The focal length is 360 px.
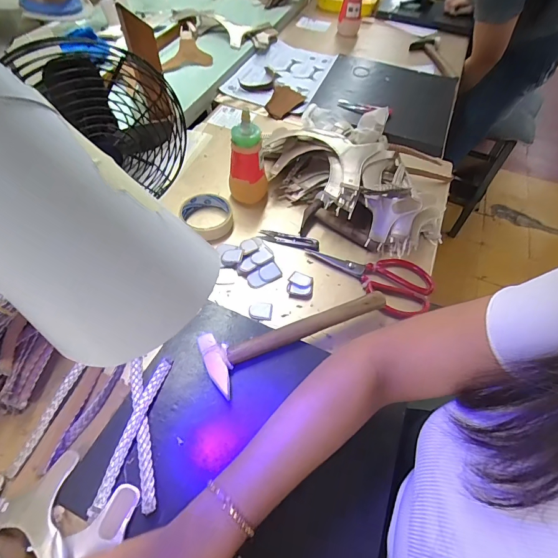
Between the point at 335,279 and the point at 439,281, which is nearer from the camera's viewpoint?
the point at 335,279

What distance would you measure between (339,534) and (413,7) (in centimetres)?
135.1

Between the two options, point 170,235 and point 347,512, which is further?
point 347,512

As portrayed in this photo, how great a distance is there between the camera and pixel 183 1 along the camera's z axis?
111.7 cm

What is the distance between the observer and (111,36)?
2.824ft

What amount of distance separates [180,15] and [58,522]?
43.66 inches

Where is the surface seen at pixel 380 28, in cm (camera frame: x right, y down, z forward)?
(29.3, -72.2, 103.6)

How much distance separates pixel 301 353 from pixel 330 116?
1.685 feet

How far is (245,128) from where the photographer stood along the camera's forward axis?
535mm

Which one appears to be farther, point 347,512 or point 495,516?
point 347,512

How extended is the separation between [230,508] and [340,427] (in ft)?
0.37

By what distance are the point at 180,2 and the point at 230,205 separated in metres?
0.93

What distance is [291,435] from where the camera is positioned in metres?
0.32

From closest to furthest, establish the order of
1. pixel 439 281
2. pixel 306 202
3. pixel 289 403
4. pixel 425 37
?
pixel 289 403, pixel 306 202, pixel 425 37, pixel 439 281

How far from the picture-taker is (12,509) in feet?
1.16

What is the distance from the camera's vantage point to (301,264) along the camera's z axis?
1.850 ft

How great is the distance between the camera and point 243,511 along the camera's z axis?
0.29 m

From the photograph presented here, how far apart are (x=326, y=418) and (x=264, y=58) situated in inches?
37.36

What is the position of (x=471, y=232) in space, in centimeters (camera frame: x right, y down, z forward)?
(83.3, -20.1, 155.7)

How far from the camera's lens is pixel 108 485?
1.178ft

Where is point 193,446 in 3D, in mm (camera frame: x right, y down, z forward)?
(-92, 181, 387)

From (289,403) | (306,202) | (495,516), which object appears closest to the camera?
(495,516)

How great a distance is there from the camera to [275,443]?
0.31 metres
